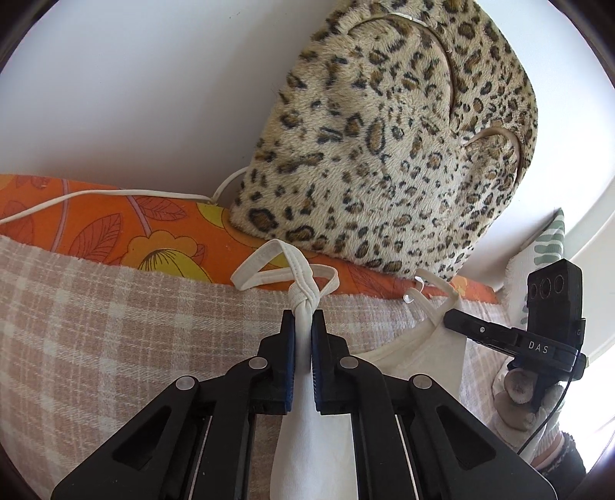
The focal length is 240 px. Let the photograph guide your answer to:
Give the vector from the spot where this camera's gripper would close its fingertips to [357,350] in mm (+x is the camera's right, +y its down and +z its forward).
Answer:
(48, 50, 62)

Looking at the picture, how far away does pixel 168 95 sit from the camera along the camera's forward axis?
17.0 cm

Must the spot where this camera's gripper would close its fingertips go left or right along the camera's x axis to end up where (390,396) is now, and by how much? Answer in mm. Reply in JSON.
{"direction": "right", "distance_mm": 29}

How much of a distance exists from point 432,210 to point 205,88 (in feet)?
0.932

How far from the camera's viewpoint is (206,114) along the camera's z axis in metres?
0.199

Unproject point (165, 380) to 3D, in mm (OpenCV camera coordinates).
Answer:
(-83, 75, 110)

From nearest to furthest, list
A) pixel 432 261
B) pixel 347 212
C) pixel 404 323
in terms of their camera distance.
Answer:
1. pixel 347 212
2. pixel 404 323
3. pixel 432 261

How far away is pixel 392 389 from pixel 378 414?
0.70 inches

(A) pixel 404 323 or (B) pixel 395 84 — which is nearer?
(B) pixel 395 84

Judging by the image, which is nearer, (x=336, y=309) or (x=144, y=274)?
(x=144, y=274)

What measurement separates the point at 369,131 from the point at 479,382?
389 millimetres

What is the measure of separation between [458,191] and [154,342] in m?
0.343

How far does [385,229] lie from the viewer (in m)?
0.242

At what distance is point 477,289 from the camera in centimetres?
48.7

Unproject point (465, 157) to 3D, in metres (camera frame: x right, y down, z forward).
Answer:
(0.194, -0.116, 0.215)

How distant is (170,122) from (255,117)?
0.094 meters

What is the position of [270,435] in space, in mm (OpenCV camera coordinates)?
(-21, 117, 120)

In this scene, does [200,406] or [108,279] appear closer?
[200,406]

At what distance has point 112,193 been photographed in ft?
0.517

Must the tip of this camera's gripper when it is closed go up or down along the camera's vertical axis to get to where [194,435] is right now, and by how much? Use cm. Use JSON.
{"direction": "down", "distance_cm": 2.0}

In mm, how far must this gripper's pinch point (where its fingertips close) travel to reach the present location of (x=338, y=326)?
79

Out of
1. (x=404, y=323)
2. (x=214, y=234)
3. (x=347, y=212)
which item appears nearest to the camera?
(x=214, y=234)

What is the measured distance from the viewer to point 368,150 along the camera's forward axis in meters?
0.186

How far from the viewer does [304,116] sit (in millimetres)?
160

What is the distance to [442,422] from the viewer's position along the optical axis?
4.8 cm

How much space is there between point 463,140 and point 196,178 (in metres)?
0.312

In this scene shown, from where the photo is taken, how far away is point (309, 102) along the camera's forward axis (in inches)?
6.08
